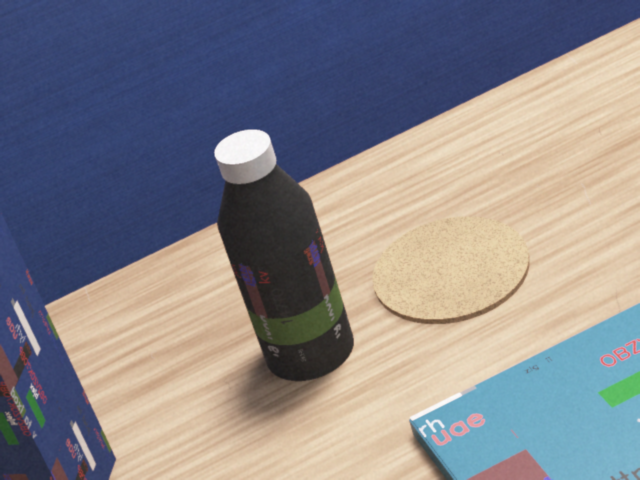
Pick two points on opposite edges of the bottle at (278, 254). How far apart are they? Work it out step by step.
Actual size: about 5.2 cm
Opposite edges: (233, 270), (323, 240)
Apparent size = sqrt((323 - 233)^2 + (270 - 240)^2) = 95 px
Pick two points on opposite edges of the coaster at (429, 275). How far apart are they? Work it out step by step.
Actual size: about 9.4 cm
Opposite edges: (374, 289), (527, 251)
Apparent size = sqrt((527 - 374)^2 + (289 - 251)^2) = 158 px
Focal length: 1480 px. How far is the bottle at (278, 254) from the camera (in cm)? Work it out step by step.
Depth = focal length * actual size / apparent size = 1480 * 5.2 / 95 = 81.0 cm
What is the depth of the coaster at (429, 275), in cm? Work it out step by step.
Depth = focal length * actual size / apparent size = 1480 * 9.4 / 158 = 88.1 cm
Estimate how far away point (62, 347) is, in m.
0.774
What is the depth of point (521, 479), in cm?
72.7
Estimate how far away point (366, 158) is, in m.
1.001
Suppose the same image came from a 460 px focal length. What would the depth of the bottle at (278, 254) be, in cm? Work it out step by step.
Depth = focal length * actual size / apparent size = 460 * 5.2 / 95 = 25.2 cm
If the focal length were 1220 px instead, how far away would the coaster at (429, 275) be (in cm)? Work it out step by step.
Depth = focal length * actual size / apparent size = 1220 * 9.4 / 158 = 72.6 cm
